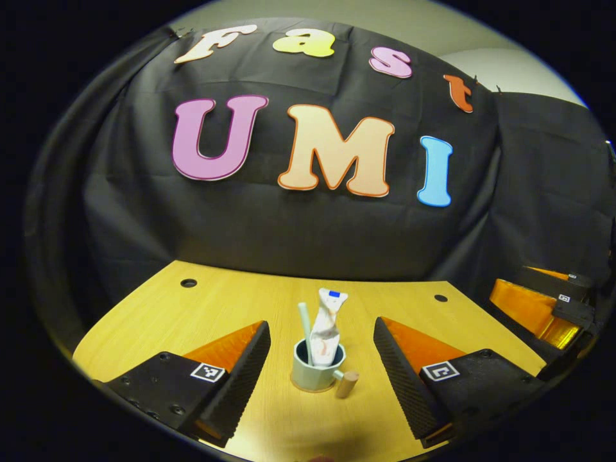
Input: From the camera's point of view, how much farther is the spot at x=257, y=315 than the pale green cup at x=314, y=373, in m?
Output: about 0.236 meters
Input: Which is the far one, the yellow desktop at x=222, y=307 or the spot at x=486, y=303?
Output: the spot at x=486, y=303
Input: Which of the spot at x=162, y=278 or the spot at x=421, y=339 is the shorter distance from the camera?
Output: the spot at x=421, y=339
Input: I'd like the distance from the camera to the spot at x=337, y=233. Give it in m.
Output: about 0.657 meters
Input: If you measured straight from the pale green cup at x=314, y=373 to the yellow desktop at x=222, y=307 with a ruler, what would you get, in m?
Output: about 0.334 meters
